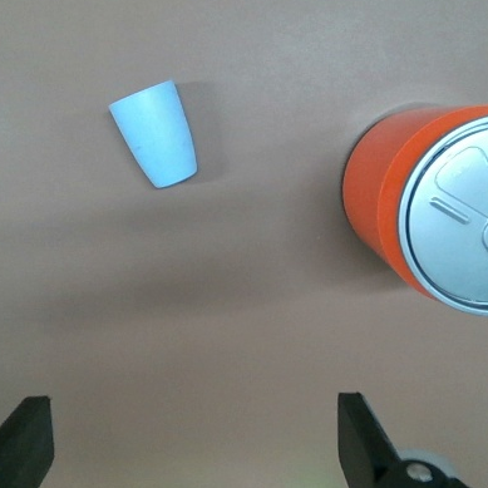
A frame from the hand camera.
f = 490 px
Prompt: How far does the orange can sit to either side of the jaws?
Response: right 214 mm

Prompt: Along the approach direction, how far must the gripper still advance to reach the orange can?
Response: 223 mm

